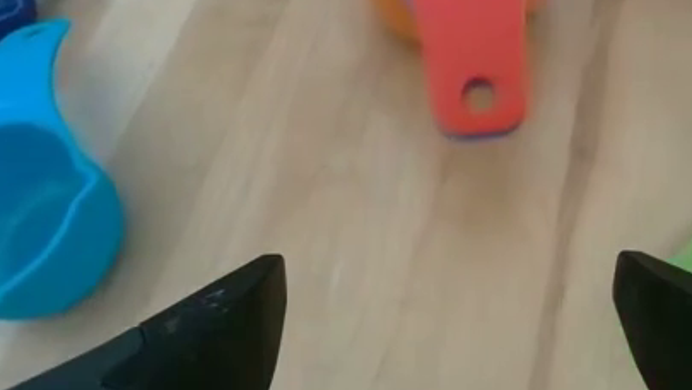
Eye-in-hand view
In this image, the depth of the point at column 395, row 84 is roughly 23.7cm.
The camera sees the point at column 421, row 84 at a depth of 23.5cm.
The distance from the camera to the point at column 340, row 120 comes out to 23.5cm.
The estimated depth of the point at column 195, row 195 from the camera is 23.4cm.
